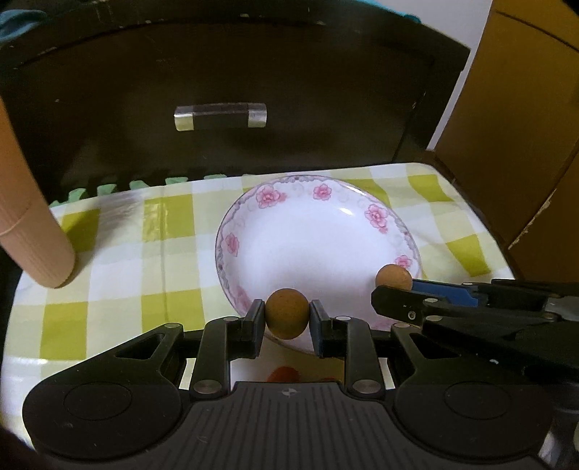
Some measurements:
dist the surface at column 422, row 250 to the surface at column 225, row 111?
0.255 m.
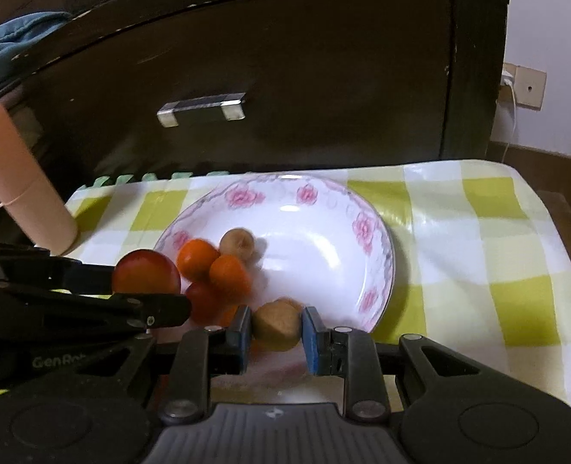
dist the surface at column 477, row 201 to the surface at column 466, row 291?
0.091 m.
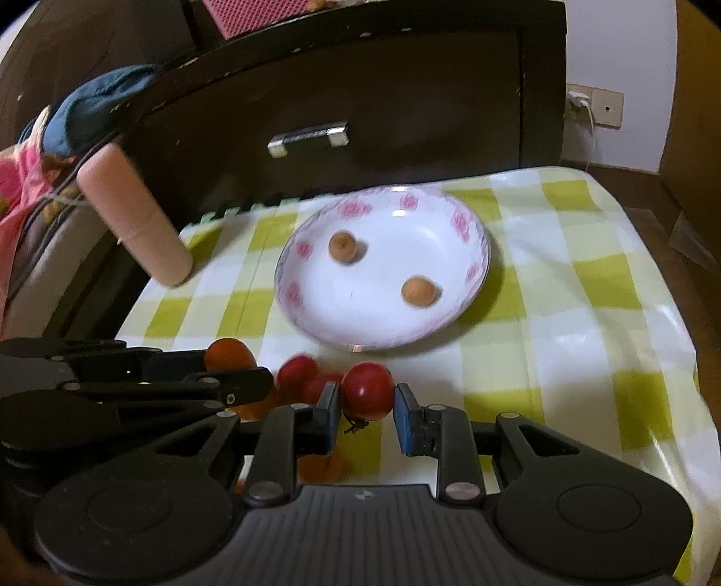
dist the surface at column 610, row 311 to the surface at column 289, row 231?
0.334 m.
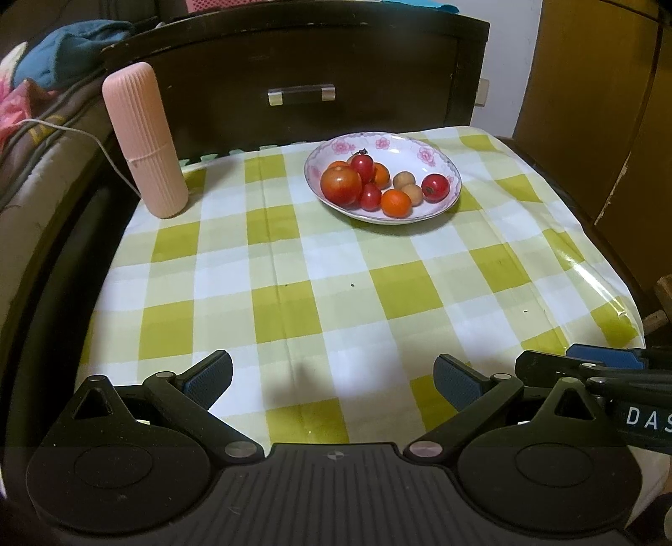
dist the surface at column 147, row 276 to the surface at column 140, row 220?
0.105 m.
